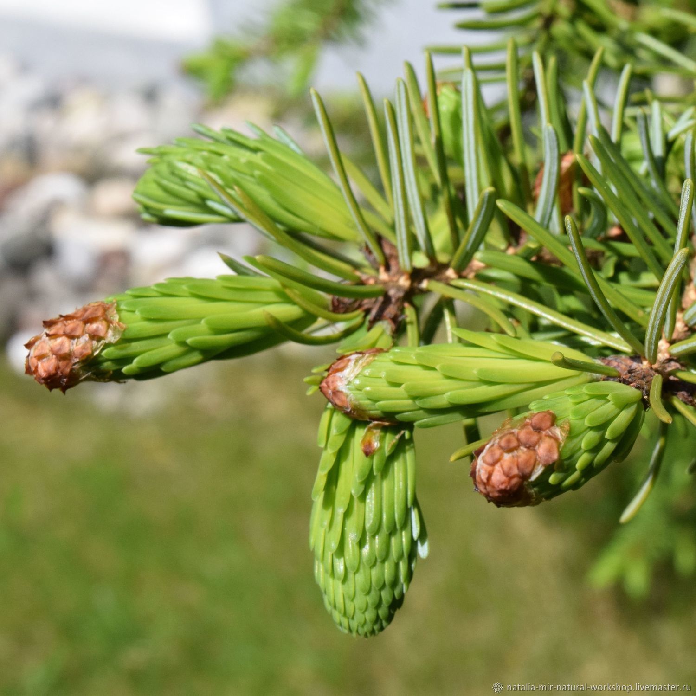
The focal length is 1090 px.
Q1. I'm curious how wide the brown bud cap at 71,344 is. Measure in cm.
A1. 0.7cm

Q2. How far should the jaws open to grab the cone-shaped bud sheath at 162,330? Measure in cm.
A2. 0.9cm

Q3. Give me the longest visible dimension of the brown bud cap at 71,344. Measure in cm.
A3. 1.1cm

